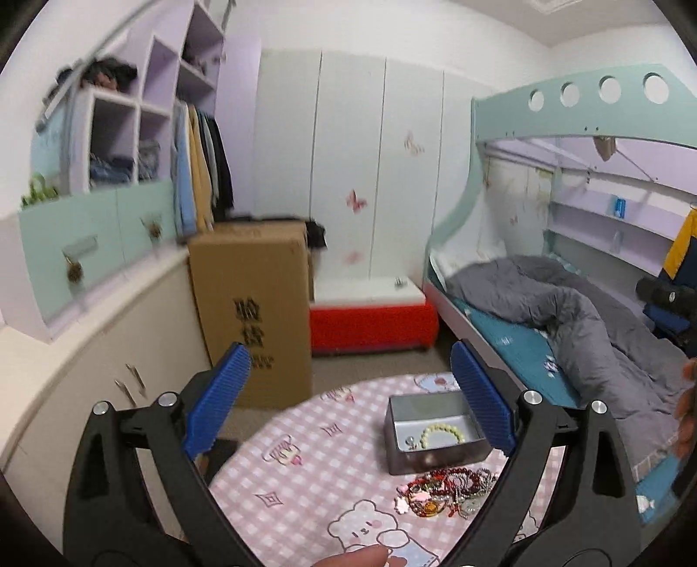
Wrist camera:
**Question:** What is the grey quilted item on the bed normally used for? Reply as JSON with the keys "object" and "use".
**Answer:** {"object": "duvet", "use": "keeping a person warm in bed"}

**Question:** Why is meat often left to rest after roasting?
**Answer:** Resting lets the juices settle back through the meat so that it stays moist when it is cut.

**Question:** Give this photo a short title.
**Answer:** Jewellery sorting in a bedroom

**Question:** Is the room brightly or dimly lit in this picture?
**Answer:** Brightly lit

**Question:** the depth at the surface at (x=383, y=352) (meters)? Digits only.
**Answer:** 1.60

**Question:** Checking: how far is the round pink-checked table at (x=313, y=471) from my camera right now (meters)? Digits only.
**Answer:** 0.27

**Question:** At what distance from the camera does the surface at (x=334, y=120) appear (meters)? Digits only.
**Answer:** 1.39

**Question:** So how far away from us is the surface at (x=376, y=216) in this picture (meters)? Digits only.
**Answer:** 1.62

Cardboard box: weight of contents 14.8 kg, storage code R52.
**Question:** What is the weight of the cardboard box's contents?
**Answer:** 14.8 kg

